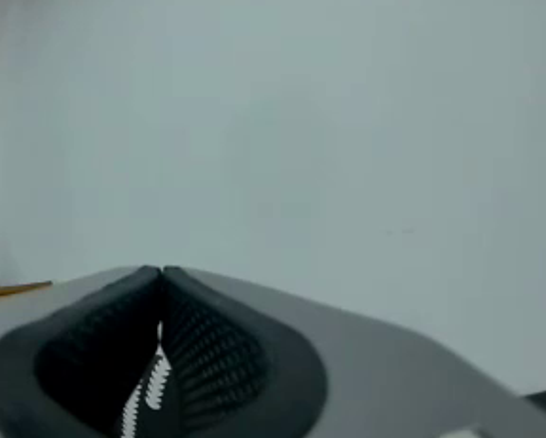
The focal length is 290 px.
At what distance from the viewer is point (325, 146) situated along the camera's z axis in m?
0.672

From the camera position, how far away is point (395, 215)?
0.654 metres

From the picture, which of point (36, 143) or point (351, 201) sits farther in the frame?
point (36, 143)

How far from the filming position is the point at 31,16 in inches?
33.90

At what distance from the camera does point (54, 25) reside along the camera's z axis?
83.0cm

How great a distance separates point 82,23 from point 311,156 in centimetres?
103.6

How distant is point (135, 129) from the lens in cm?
77.6

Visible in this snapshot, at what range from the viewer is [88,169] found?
2.719 ft

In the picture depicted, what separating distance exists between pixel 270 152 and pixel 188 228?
0.288m

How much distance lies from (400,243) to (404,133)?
22.5 centimetres

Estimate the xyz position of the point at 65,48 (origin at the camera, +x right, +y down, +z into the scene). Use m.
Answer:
(-0.814, -0.677, 0.822)

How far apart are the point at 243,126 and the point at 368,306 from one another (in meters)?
0.498

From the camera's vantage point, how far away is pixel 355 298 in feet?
2.240

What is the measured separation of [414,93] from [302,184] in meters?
0.317

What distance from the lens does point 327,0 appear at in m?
0.631

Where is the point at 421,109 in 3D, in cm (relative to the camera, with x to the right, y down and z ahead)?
(33.4, -21.2, 62.1)

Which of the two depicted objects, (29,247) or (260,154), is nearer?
(260,154)

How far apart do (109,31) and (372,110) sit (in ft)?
3.000

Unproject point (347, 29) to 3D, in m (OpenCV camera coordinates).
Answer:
(0.212, -0.429, 0.632)

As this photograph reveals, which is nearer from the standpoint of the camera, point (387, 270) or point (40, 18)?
point (387, 270)

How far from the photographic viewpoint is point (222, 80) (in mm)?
707
